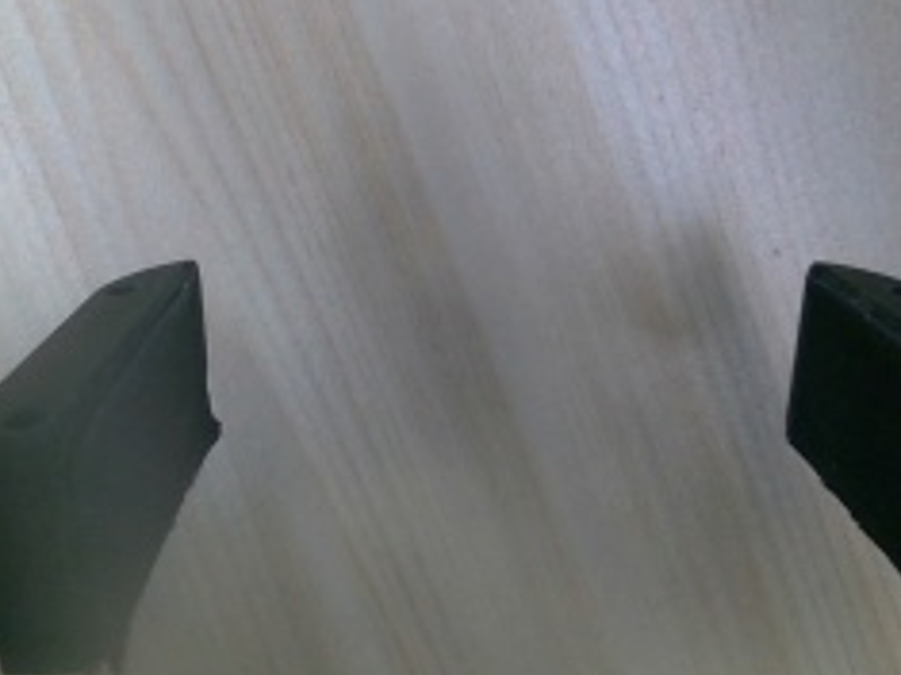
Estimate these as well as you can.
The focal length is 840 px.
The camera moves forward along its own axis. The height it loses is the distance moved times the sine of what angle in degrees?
74
